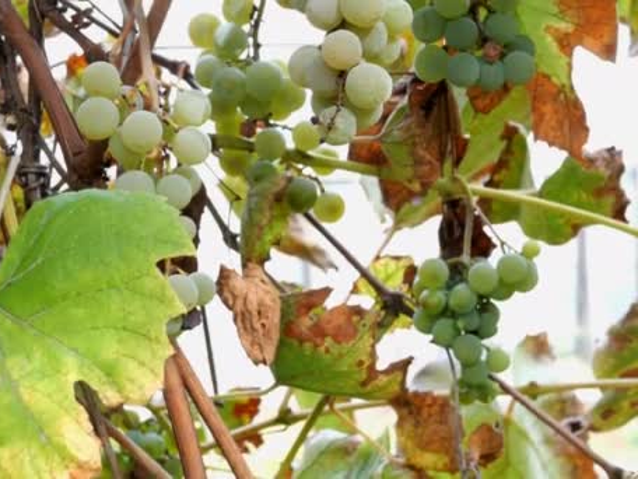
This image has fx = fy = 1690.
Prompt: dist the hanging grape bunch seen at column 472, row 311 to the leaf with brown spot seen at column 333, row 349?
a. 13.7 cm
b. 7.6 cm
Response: b

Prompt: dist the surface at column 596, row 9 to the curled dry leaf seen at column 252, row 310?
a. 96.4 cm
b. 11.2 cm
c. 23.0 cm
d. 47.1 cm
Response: c

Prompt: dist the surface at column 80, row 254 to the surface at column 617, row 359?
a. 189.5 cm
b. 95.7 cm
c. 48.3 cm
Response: c

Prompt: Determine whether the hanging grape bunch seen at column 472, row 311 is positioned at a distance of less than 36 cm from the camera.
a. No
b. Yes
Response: a

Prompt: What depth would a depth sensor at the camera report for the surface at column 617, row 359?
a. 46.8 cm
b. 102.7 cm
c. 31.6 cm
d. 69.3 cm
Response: b

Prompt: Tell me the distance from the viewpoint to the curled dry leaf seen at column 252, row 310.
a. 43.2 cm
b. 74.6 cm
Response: b

